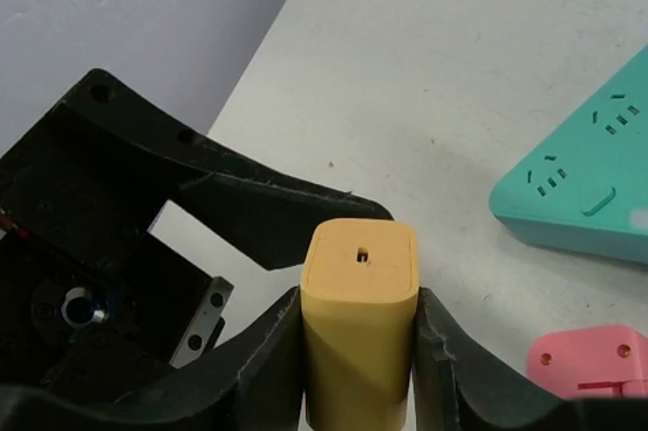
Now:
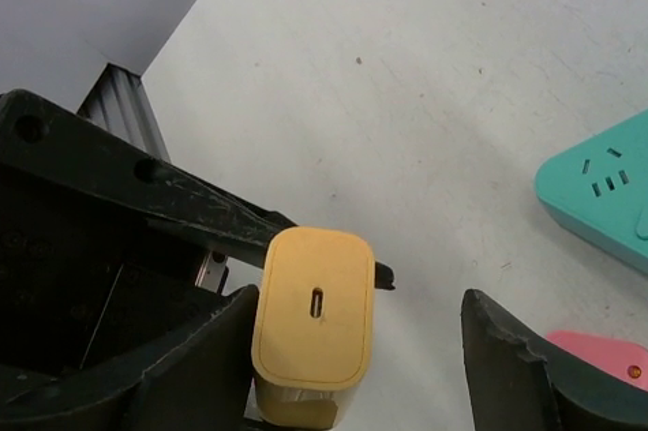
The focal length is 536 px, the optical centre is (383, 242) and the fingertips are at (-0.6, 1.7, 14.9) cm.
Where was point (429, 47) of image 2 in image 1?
[387, 136]
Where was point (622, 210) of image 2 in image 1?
[566, 198]
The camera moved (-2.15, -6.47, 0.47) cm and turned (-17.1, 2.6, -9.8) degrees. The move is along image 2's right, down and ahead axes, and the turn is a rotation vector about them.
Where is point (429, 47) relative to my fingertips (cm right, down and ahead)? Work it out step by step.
In image 1: (387, 136)
Lens distortion: small
With the camera's turn undone = (387, 136) rotated by (17.1, -2.6, 9.8) degrees = (396, -45)
Disparity in y = -45 - 47 = -92 px
Pixels from centre = -45 - 242 = -287 px
Depth = (focal length · move down - pixels from centre · move ahead) / disparity = (536 · (-6.47) - (-287) · 0.47) / (-92) = (-3467.92 - (-134.89)) / (-92) = -3333.03 / (-92) = 36.2 cm
Right of the camera = (x - centre x) · depth / focal length = (429 - 383) · 36.2 / 536 = 3.1 cm
Down from the camera = (y - centre y) · depth / focal length = (47 - 242) · 36.2 / 536 = -13.2 cm
From the fingertips = (right, down, depth) - fingertips = (3.1, -13.2, 36.2) - (-0.6, 1.7, 14.9) = (3.7, -14.9, 21.3) cm
Between the fingers? no
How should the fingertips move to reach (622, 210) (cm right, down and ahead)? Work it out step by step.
In image 1: (566, 198)
Lens distortion: small
With the camera's turn undone = (566, 198) rotated by (17.1, -2.6, 9.8) degrees = (569, 63)
Disparity in y = 63 - 210 = -147 px
Pixels from centre = 63 - 242 = -179 px
Depth = (focal length · move down - pixels from centre · move ahead) / disparity = (536 · (-6.47) - (-179) · 0.47) / (-147) = (-3467.92 - (-84.13)) / (-147) = -3383.79 / (-147) = 23.0 cm
Right of the camera = (x - centre x) · depth / focal length = (622 - 383) · 23.0 / 536 = 10.3 cm
Down from the camera = (y - centre y) · depth / focal length = (210 - 242) · 23.0 / 536 = -1.4 cm
From the fingertips = (right, down, depth) - fingertips = (10.3, -1.4, 23.0) - (-0.6, 1.7, 14.9) = (10.9, -3.1, 8.1) cm
Between the fingers? no
